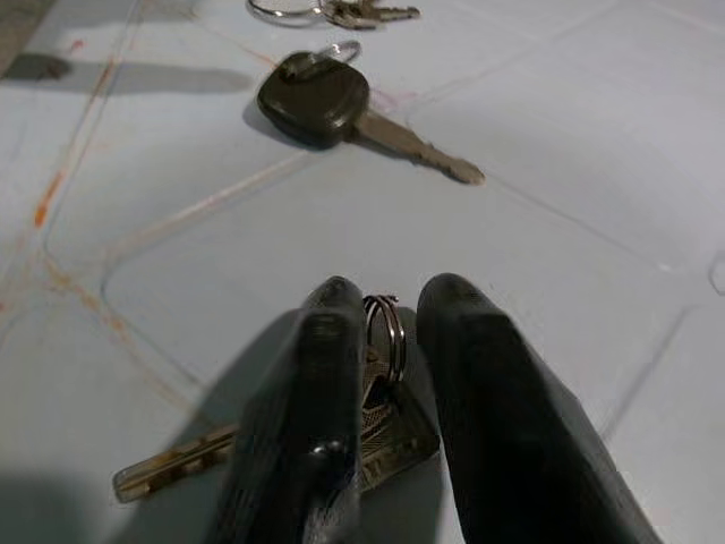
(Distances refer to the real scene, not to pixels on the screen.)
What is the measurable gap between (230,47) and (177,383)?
13.1cm

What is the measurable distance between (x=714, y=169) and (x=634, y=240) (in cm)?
6.2

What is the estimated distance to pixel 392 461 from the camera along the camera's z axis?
0.092 m

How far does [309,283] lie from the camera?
114 millimetres

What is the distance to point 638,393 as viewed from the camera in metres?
0.105

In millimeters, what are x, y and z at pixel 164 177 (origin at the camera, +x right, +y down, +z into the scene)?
(-57, -25, 132)

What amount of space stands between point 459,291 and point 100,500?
0.263 ft

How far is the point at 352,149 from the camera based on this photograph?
0.484 feet

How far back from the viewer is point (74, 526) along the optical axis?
79mm

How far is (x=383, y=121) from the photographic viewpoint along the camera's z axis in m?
0.155

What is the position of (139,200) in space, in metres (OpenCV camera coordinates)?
(-0.061, -0.018, 0.126)

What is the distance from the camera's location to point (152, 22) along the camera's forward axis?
7.06 inches

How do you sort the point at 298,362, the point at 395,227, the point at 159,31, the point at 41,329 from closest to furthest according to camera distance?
the point at 298,362
the point at 41,329
the point at 395,227
the point at 159,31

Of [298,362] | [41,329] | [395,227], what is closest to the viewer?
[298,362]

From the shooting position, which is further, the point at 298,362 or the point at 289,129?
the point at 289,129

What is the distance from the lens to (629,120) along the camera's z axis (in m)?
0.179

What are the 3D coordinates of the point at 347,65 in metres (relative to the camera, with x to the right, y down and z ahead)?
(-0.005, -0.070, 0.160)

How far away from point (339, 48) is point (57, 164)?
0.107 meters

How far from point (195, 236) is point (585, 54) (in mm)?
193

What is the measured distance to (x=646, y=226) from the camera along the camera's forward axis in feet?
0.468

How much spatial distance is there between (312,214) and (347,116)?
0.040 m

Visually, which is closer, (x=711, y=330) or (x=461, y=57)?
(x=711, y=330)

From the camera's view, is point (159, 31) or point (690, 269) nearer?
point (690, 269)
